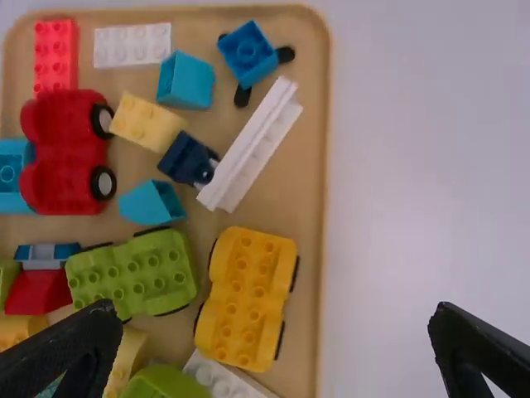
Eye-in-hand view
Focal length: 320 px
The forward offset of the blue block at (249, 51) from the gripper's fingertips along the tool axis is 0.180 metres.
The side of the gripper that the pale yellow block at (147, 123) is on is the left.
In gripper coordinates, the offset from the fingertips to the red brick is 0.176 metres left, 0.066 metres up and 0.215 metres forward.
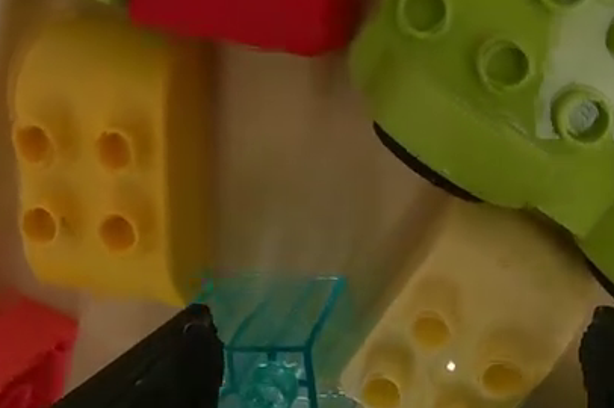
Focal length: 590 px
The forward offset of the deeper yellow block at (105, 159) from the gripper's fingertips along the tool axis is 0.029 metres.
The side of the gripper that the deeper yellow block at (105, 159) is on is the left.
